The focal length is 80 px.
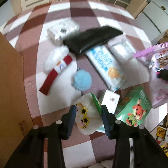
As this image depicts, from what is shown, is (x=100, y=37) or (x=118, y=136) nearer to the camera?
(x=118, y=136)

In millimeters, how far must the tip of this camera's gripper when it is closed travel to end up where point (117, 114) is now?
71

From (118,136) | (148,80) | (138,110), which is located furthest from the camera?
(148,80)

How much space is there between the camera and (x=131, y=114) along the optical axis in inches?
5.97

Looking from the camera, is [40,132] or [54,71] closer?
[40,132]

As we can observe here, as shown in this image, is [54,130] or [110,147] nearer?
[54,130]

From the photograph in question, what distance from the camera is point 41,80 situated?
6.90 inches

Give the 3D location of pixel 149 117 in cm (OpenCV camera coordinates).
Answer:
(24.4, 12.4, 20.3)

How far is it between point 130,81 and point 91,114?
0.559 ft

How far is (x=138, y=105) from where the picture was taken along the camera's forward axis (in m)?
0.157

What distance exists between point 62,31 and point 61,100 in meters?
0.175

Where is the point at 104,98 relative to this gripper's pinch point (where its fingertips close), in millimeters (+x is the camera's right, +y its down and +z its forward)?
(34, -10, 29)

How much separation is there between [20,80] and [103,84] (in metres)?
0.224

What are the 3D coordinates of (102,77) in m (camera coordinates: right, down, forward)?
(0.046, -0.017, 0.195)

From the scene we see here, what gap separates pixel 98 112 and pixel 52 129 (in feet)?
0.241

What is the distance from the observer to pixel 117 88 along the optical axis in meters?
0.195

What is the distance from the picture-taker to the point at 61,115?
0.169m

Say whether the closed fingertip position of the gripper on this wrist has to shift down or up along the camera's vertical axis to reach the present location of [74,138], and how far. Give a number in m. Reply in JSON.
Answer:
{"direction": "down", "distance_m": 0.095}

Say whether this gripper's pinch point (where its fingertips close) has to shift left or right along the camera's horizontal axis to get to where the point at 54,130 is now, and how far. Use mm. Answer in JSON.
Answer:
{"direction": "left", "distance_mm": 37}

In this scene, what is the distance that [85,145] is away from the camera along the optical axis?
0.162m

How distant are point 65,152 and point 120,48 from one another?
0.349m

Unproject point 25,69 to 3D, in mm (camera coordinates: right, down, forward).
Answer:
(-160, -41, 173)

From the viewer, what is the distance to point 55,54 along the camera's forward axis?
0.166 metres

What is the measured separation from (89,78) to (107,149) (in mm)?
212

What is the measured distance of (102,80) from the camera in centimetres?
19.8

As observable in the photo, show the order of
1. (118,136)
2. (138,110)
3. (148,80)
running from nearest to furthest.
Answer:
1. (118,136)
2. (138,110)
3. (148,80)

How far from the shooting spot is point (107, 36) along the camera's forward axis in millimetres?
184
